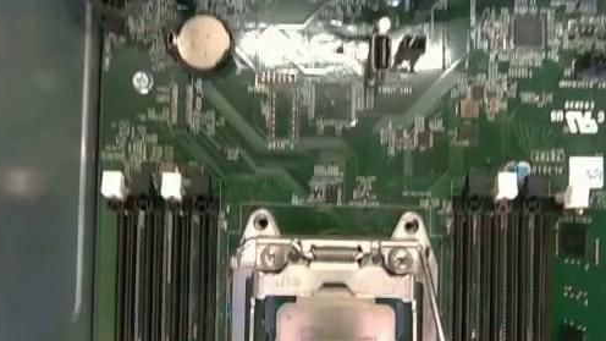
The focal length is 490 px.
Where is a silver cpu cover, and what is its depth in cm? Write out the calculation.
Location: (340, 302)
Edges: (233, 319), (434, 322)
Apparent size = √((434 − 233)² + (322 − 319)²) = 201 px
True size ≈ 7.4 cm
Distance from the camera = focal length × true size ÷ apparent size = 490 × 7.4 ÷ 201 = 18.0 cm
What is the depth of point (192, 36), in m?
0.178
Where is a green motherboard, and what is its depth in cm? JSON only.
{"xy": [367, 110], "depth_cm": 18.3}
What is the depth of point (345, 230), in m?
0.181
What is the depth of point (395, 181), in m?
0.182
